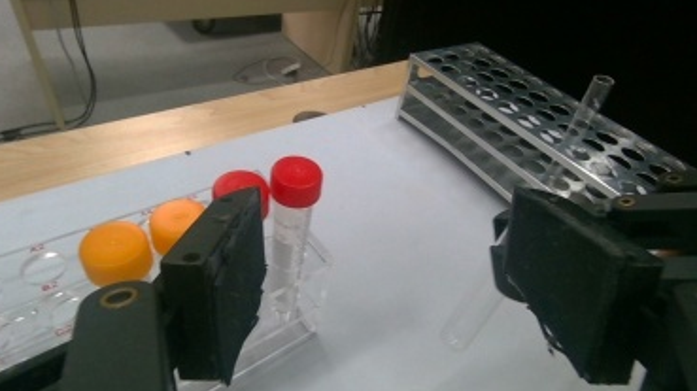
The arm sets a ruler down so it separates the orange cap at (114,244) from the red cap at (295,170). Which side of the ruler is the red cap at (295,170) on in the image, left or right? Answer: right
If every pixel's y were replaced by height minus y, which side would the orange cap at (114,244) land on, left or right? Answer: left
